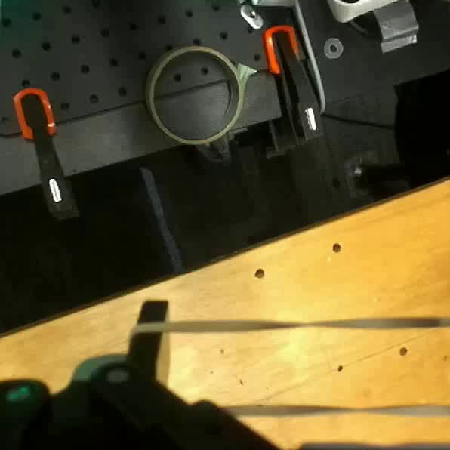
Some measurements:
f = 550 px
How wide is the tape roll at (x=239, y=72) where the fingers would close on it? Reply in plain English. 9.0 cm wide.
How far into the scene is the tape roll at (x=239, y=72), counting from the camera? Reply in plain English. Looks like 51.1 cm.
